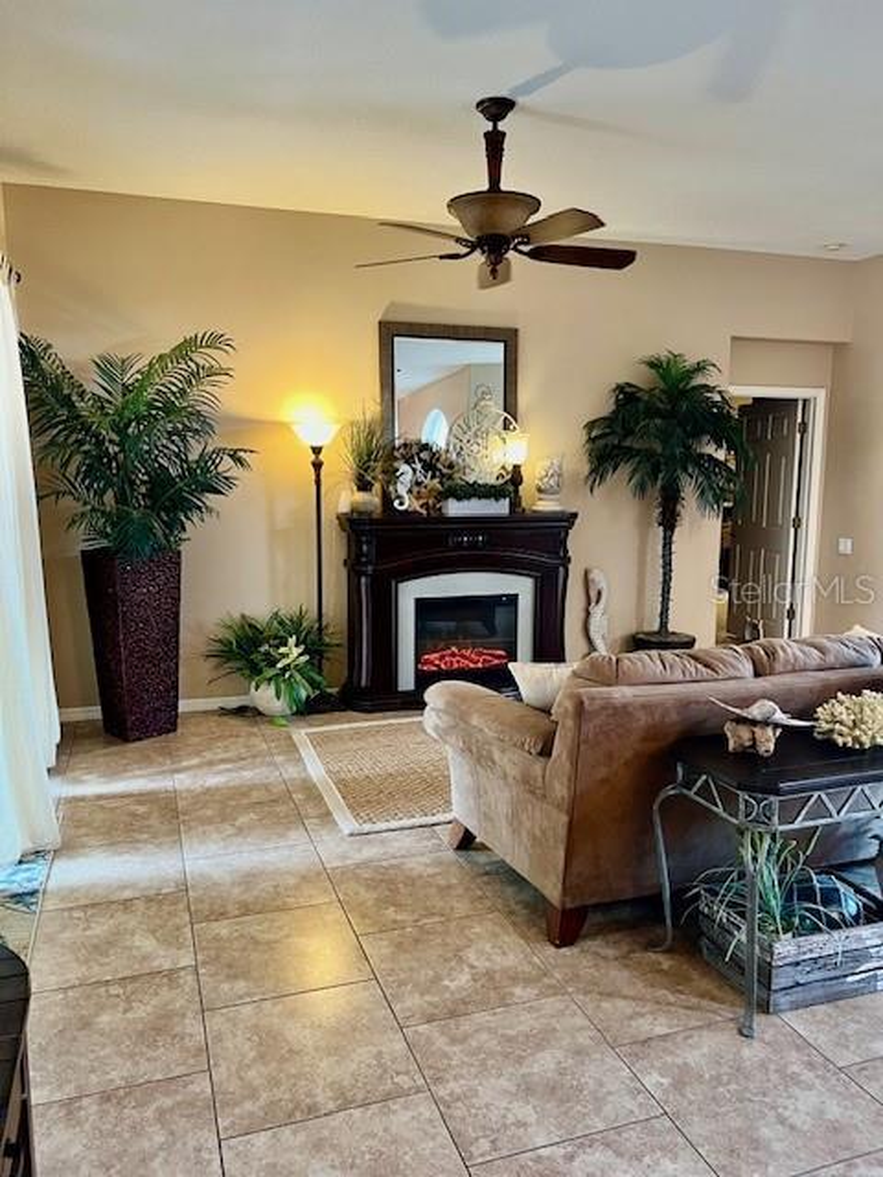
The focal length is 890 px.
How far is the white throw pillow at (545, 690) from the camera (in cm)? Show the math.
Opposite edges: (508, 668), (574, 668)
Real span: about 22.9 cm
Apparent span = 574 - 508 = 66 px
Depth = focal length * real span / apparent span = 890 * 22.9 / 66 = 308.8 cm
